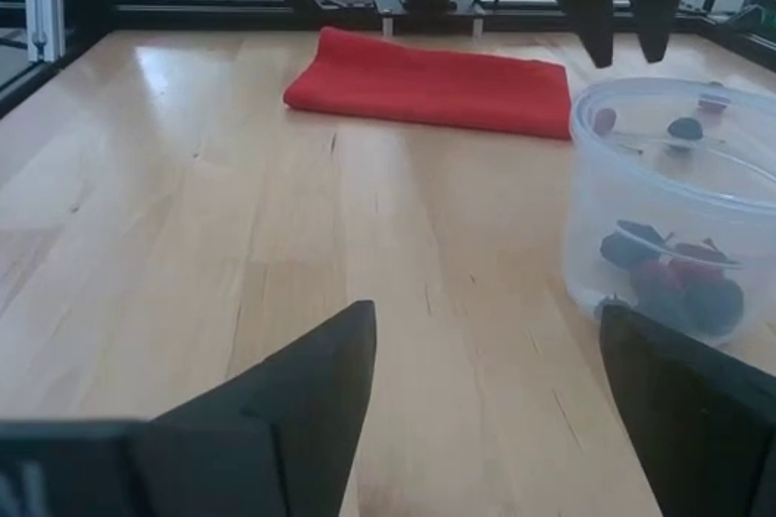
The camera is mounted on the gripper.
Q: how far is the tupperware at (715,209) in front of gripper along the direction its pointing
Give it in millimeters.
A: approximately 51 mm
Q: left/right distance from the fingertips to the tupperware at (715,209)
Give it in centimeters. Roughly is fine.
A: right: 7 cm
